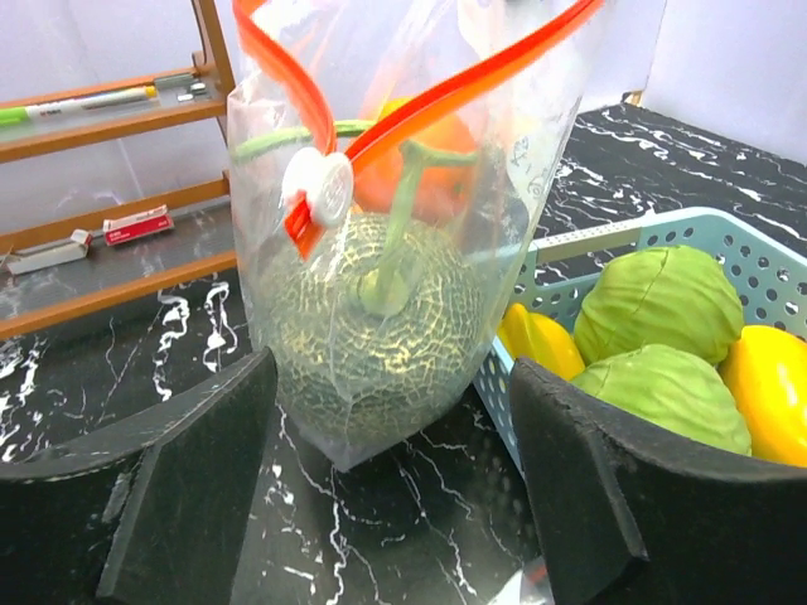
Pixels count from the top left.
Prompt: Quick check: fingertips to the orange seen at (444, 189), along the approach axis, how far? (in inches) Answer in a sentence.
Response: Projected onto the approach axis, the distance from the fingertips to the orange seen at (444, 189) comes to 2.0 inches.

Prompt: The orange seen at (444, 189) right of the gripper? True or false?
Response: True

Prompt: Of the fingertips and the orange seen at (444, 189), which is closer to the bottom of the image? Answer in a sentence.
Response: The fingertips are nearer the bottom of the image than the orange seen at (444, 189).

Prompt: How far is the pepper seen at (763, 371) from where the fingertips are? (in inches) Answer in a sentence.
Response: The separation between the fingertips and the pepper seen at (763, 371) measures 9.6 inches.

